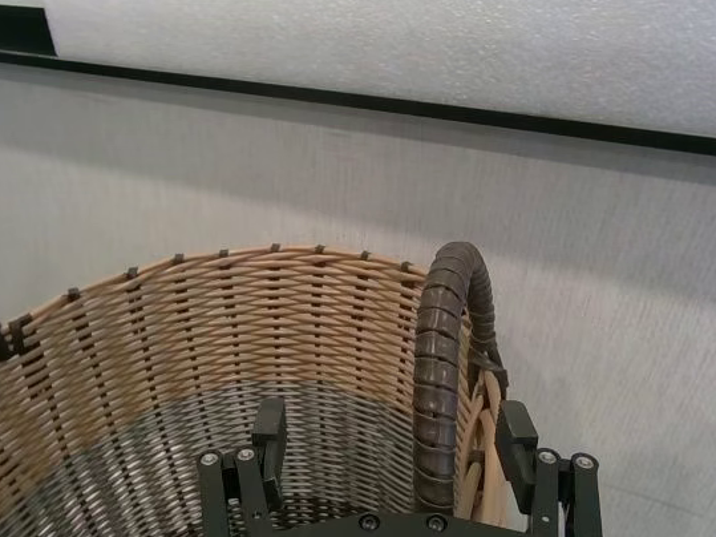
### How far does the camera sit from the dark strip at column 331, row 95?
The dark strip at column 331, row 95 lies at roughly 43.5 centimetres from the camera.

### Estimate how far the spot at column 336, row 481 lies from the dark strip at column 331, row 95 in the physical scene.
The direct distance between the dark strip at column 331, row 95 and the spot at column 336, row 481 works out to 32.9 centimetres.

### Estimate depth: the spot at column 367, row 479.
The spot at column 367, row 479 appears at a camera distance of 43.8 centimetres.

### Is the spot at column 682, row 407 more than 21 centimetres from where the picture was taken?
yes

